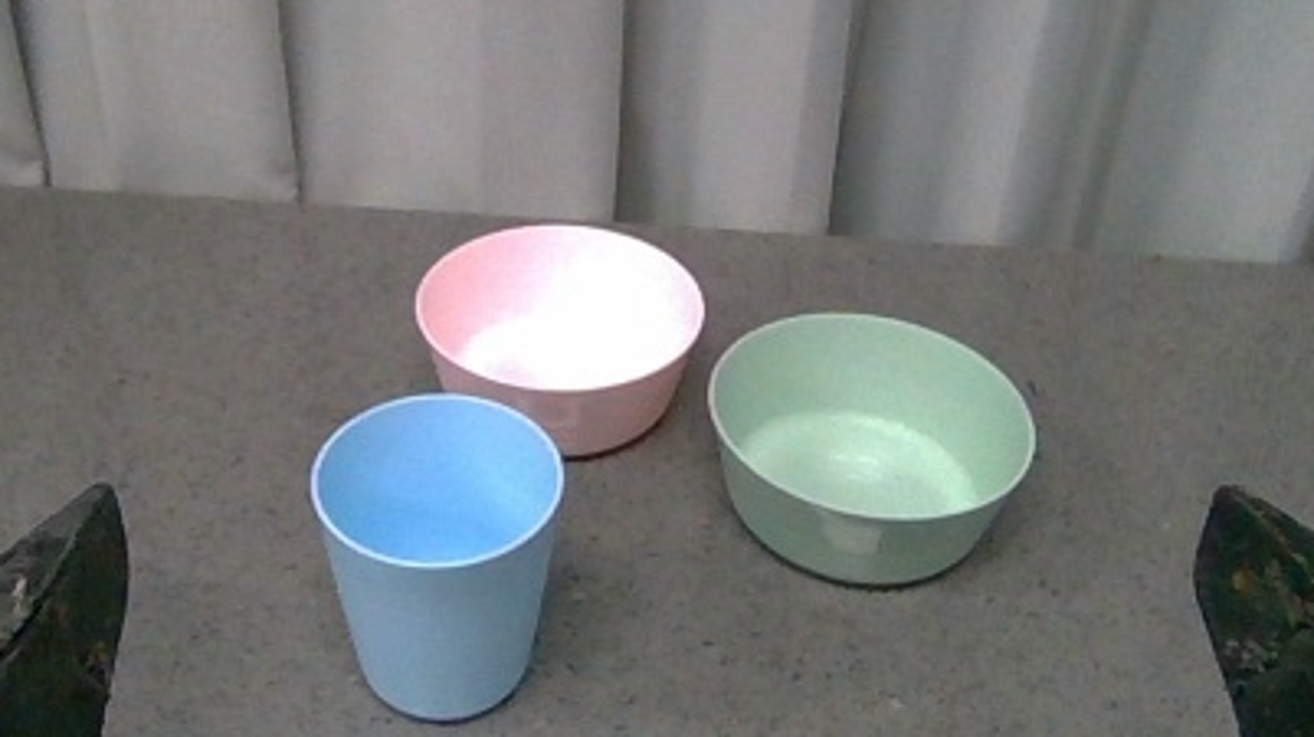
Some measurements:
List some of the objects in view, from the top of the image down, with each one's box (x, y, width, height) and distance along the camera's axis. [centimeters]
pink bowl: [416, 226, 289, 229]; 59.3 cm
green bowl: [708, 314, 327, 272]; 53.2 cm
blue cup: [311, 393, 253, 328]; 44.2 cm

